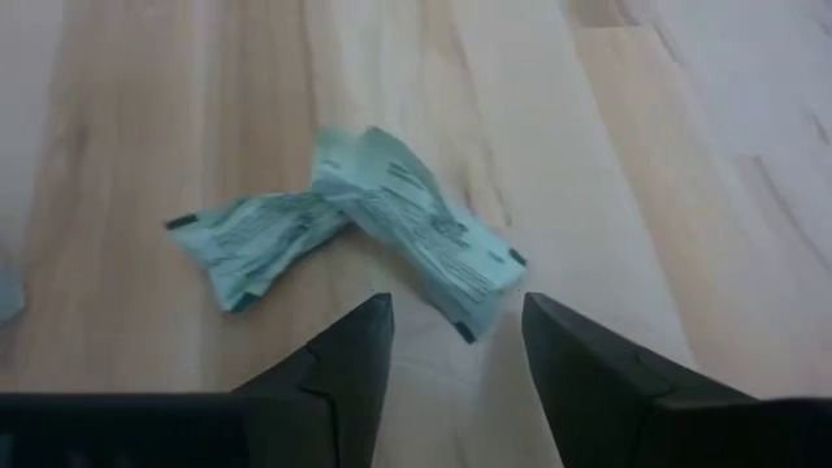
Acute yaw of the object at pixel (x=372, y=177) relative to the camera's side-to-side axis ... 39 deg
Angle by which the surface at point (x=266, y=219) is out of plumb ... 62 deg
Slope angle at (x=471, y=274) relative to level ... 15 deg
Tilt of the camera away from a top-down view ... 23 deg
